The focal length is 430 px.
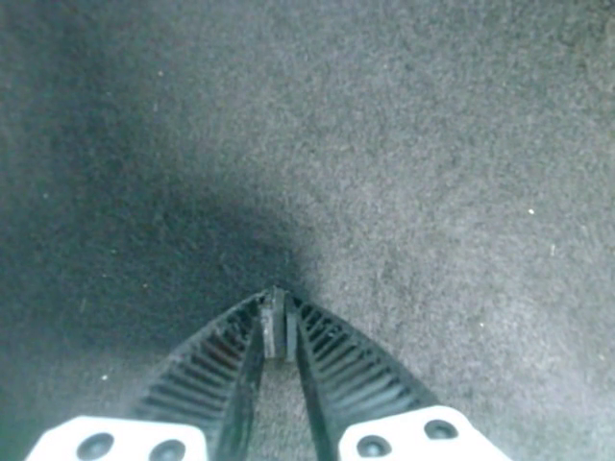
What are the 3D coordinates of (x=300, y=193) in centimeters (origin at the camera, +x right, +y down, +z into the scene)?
(-0.7, -1.2, 13.8)

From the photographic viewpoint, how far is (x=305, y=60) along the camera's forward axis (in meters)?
0.133

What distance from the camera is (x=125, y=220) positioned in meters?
0.136

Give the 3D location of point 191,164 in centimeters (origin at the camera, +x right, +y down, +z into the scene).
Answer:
(-4.0, -2.1, 13.5)

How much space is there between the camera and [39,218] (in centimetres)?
13.3

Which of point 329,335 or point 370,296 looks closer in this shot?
point 329,335

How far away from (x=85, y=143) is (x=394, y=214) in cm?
9.8

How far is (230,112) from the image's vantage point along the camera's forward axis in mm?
134

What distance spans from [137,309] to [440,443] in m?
0.101

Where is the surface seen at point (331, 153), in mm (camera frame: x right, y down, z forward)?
(3, -25, 137)

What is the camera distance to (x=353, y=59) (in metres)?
0.134

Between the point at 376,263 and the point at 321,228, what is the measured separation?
22mm

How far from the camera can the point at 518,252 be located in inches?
5.66

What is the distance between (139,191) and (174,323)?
0.141 ft

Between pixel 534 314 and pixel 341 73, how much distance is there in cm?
10.1

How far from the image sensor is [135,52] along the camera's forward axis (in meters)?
0.130

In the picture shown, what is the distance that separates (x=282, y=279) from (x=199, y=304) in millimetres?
28

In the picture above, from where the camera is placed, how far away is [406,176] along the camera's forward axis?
14.0 centimetres

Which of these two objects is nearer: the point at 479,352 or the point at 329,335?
the point at 329,335

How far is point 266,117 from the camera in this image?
135 millimetres
